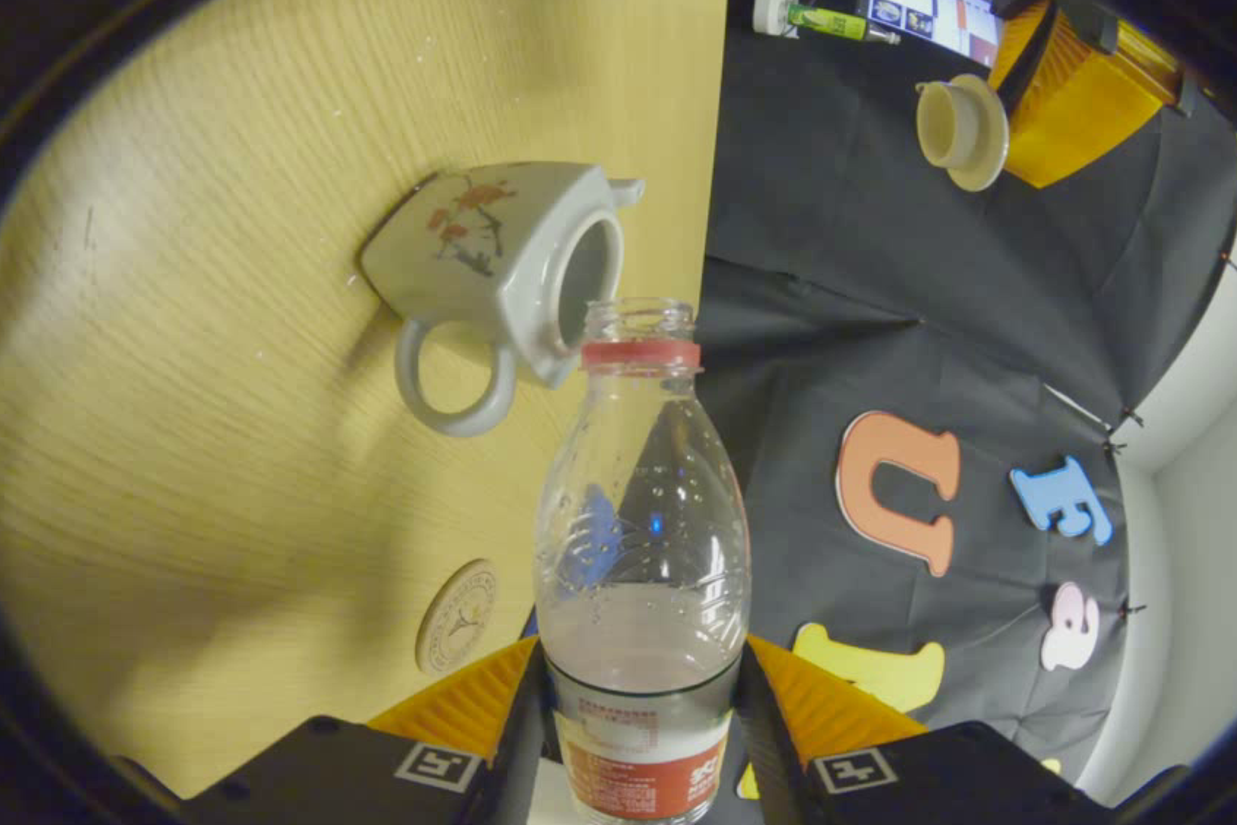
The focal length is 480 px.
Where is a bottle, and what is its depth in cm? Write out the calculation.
Pixel: (644, 540)
Endpoints: (535, 567), (747, 567)
Span in pixels = 747 − 535 = 212 px
Physical span ≈ 5.1 cm
Depth = focal length × physical span ÷ span in pixels = 480 × 5.1 ÷ 212 = 11.5 cm
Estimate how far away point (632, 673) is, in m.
0.11
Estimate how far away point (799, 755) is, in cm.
7.8
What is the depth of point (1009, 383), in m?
0.68
